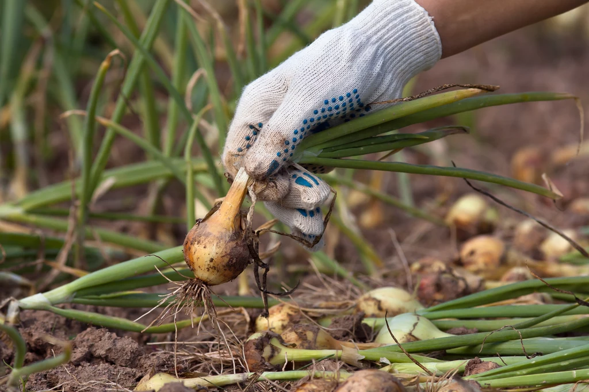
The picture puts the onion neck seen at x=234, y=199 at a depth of 0.642 metres.
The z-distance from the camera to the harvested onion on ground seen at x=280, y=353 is 0.649 metres.
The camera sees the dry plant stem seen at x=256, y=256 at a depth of 0.643 metres.
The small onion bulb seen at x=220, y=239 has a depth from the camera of 0.620 metres.
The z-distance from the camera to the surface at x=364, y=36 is 0.679 metres.
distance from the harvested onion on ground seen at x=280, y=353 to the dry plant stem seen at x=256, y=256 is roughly 0.079 metres
